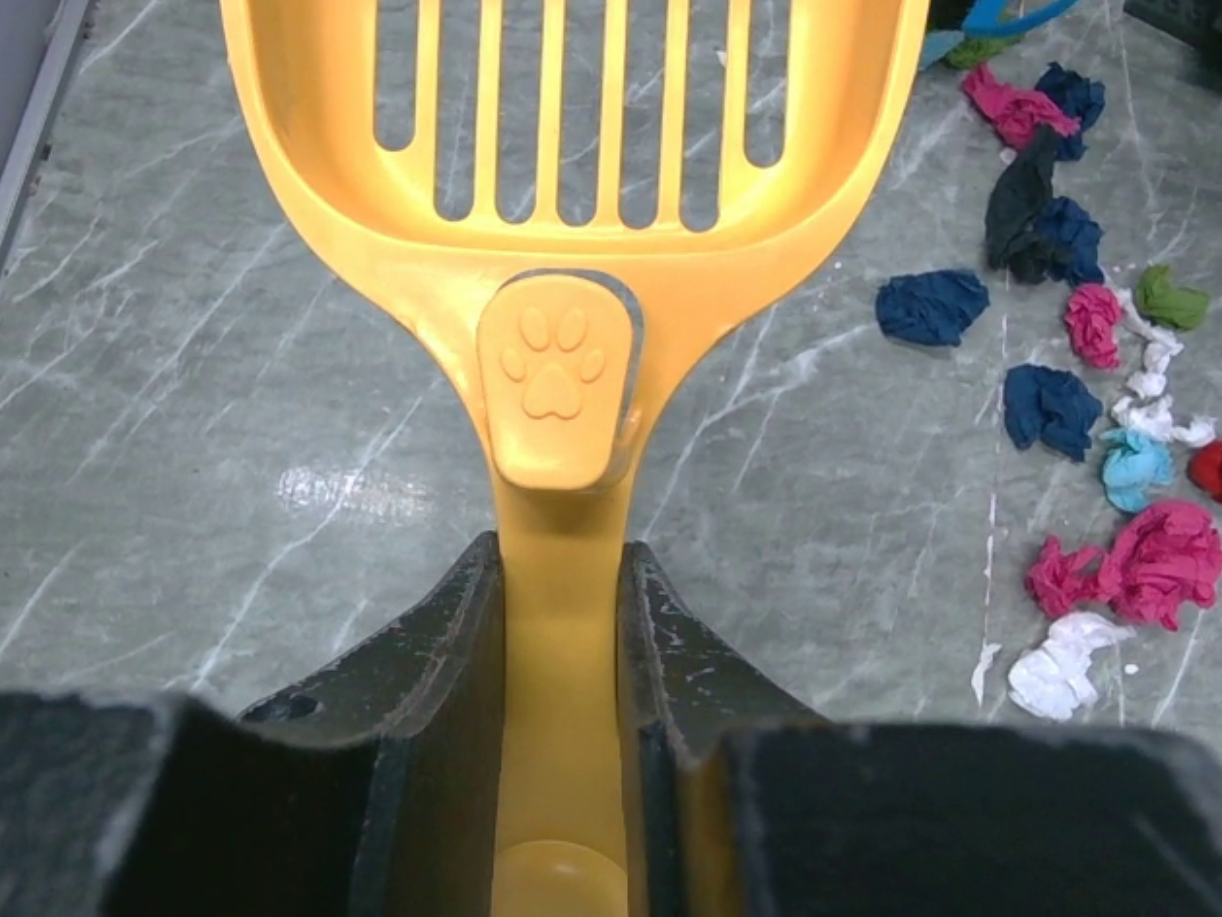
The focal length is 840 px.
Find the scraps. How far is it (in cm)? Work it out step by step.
Position in the image: (1125, 451)
Endpoints: (1137, 430), (1137, 511)
Size in pixels = 511 - 430 = 81 px
Real size ≈ 4.4 cm
Depth = focal length · real size / size in pixels = 840 · 4.4 / 81 = 45.6 cm
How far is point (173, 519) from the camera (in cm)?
38.2
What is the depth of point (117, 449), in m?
0.384
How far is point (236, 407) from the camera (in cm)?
39.6
